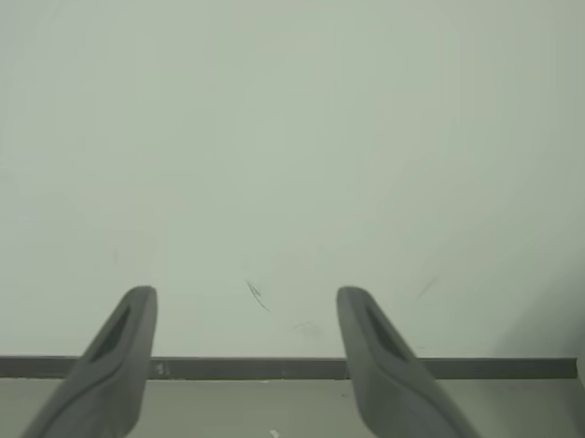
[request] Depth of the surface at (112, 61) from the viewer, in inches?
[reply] 20.0 inches
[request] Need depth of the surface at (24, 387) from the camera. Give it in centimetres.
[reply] 68.1 centimetres
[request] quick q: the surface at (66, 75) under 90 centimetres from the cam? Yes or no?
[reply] yes
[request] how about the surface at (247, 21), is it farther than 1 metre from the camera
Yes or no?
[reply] no
